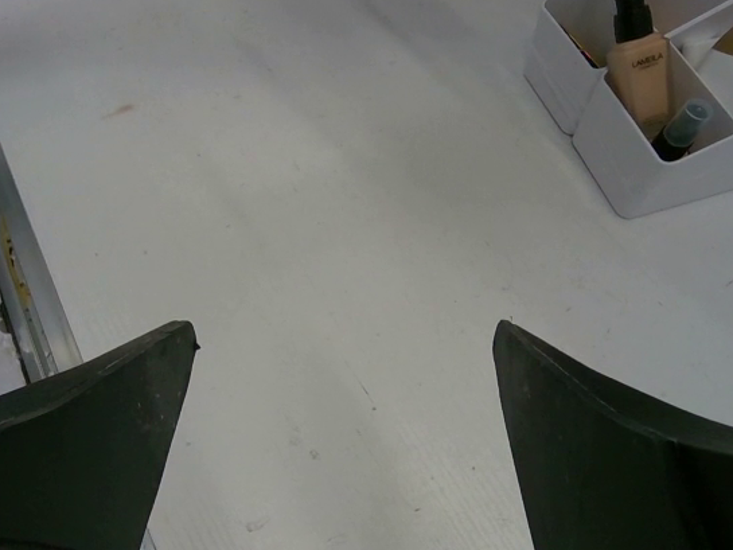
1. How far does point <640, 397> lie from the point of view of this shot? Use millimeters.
~94 mm
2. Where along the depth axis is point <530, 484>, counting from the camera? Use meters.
~0.120 m
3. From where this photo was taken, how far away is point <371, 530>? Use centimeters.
~31.2 cm
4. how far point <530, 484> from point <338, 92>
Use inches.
~17.1 in
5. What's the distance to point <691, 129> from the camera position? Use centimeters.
~34.8 cm
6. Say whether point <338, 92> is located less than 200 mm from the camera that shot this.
no
